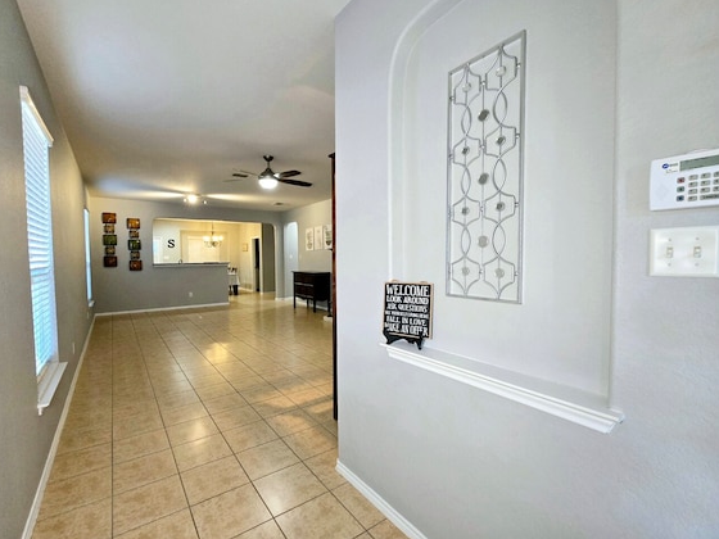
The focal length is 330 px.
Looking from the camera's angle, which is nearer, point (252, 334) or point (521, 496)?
point (521, 496)

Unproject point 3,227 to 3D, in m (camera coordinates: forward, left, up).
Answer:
(1.31, 1.48, 0.17)

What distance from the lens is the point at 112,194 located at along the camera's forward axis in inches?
248

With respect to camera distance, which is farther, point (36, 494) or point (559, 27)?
point (36, 494)

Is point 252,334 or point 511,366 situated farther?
point 252,334

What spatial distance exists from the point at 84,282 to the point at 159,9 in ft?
14.1

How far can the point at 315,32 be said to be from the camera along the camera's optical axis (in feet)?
6.22

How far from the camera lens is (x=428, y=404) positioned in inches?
56.2

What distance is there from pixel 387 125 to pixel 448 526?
1716 millimetres

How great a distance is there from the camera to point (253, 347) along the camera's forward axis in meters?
4.62

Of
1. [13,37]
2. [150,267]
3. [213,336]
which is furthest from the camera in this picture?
[150,267]

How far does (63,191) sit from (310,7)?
2.81 m

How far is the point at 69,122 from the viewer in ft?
9.84

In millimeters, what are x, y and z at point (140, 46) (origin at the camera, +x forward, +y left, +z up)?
(1912, 1334, 1355)

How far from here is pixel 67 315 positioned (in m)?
2.79

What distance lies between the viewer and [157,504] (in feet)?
5.56

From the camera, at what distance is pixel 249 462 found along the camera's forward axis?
80.8 inches

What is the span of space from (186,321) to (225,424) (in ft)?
14.5

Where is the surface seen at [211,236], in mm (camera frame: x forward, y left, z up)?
(11523, 5294, 1178)

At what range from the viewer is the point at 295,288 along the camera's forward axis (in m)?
8.02

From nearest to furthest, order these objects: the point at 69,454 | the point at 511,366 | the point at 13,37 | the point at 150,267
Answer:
the point at 511,366, the point at 13,37, the point at 69,454, the point at 150,267

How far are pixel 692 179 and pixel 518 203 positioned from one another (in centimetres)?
48

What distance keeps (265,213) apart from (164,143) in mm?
5449
